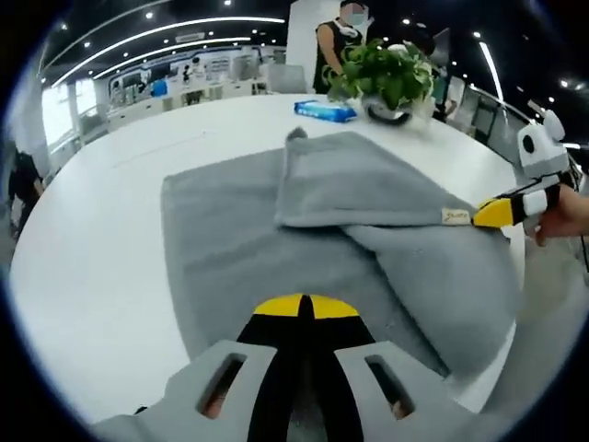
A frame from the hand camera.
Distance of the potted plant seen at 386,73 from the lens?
About 16.3 in.
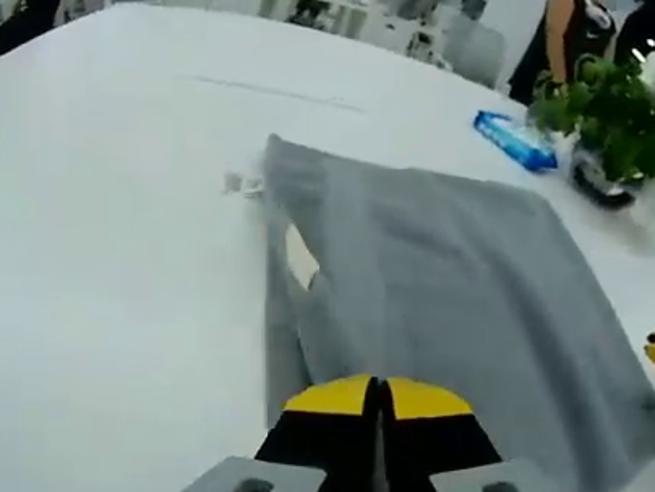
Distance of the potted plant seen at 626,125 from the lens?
About 15.9 in.
